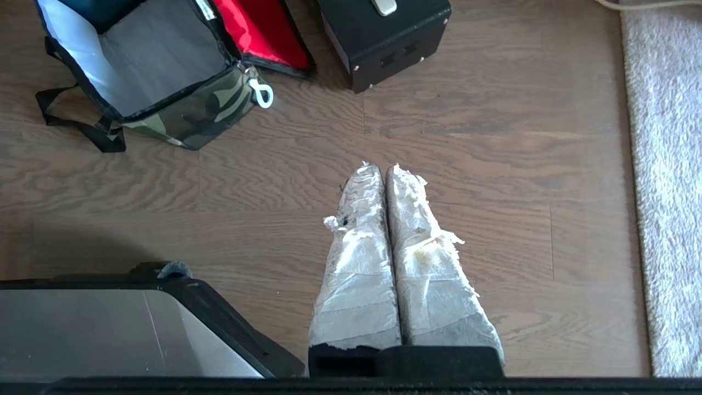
Prompt: Say the depth of the spot at 658,253.
[a] 270 mm
[b] 592 mm
[c] 123 mm
[d] 56 mm
Response: [b]

Prompt: What distance is the spot at 309,102 from the camera at?
[a] 641 mm
[b] 427 mm
[c] 962 mm
Response: [a]

Prompt: how far away is the spot at 19,248 from the camera in this shot
[a] 312 mm
[b] 152 mm
[c] 644 mm
Response: [c]

Prompt: What depth would a depth sensor at the camera report for the spot at 302,22?
[a] 1862 mm
[b] 3145 mm
[c] 1103 mm
[d] 653 mm
Response: [d]

